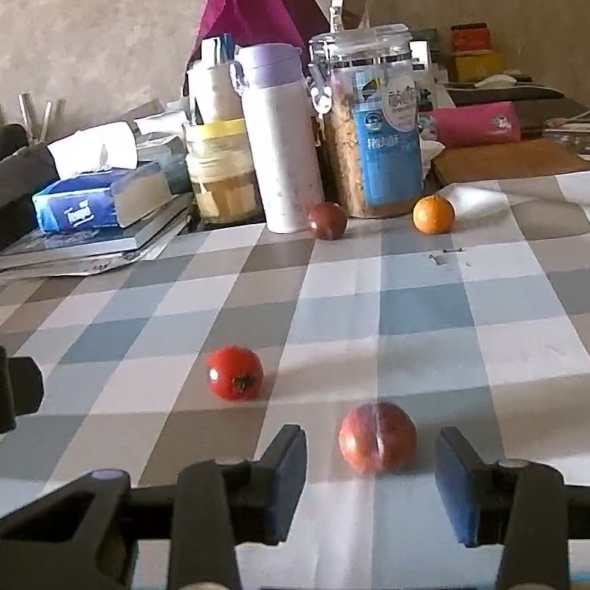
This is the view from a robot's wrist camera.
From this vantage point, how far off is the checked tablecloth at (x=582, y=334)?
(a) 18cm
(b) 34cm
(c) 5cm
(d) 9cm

(b)

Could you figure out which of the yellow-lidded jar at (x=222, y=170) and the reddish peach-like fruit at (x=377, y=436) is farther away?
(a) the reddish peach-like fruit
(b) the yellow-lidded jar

(b)

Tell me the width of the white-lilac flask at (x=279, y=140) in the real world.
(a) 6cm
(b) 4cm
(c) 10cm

(a)

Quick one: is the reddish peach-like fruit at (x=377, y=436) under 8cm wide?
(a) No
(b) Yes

(b)

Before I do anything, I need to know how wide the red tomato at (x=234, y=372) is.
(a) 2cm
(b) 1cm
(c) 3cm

(c)

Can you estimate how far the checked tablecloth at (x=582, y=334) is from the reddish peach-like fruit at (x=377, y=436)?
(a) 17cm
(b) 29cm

(a)

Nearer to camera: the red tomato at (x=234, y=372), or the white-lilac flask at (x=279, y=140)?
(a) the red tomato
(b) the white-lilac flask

(a)

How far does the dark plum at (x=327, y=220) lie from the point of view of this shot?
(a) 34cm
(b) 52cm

(b)

